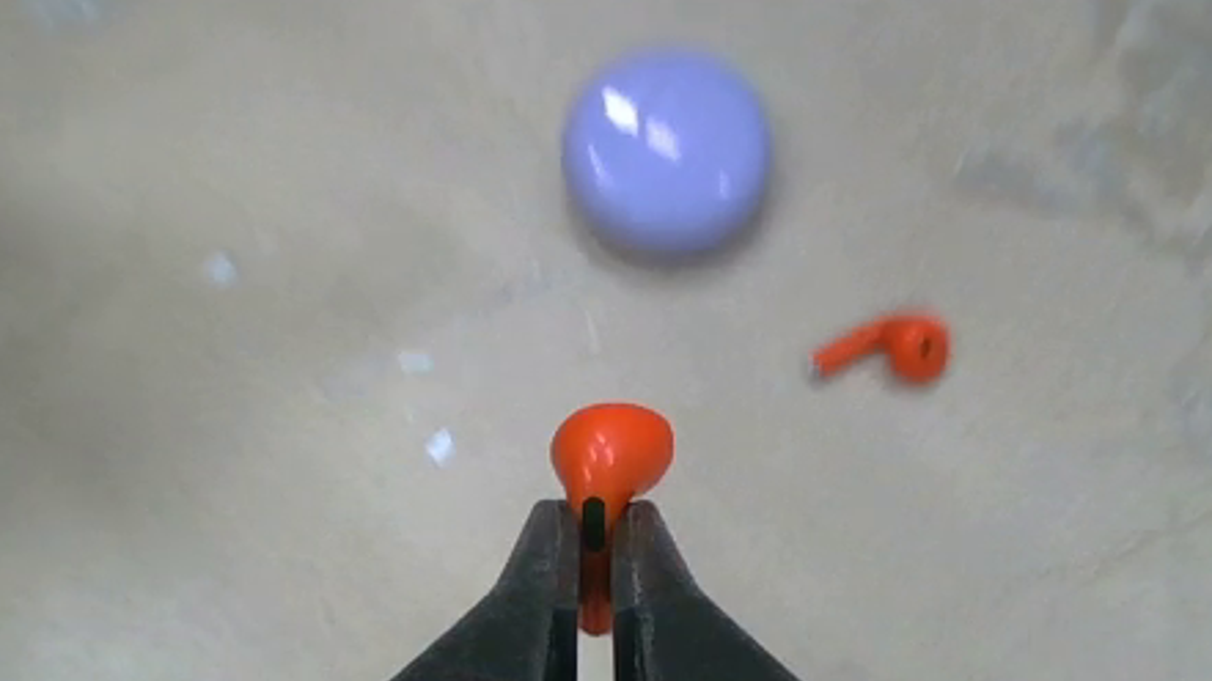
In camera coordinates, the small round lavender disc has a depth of 9.8 inches.
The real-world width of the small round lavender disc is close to 1.9 inches.
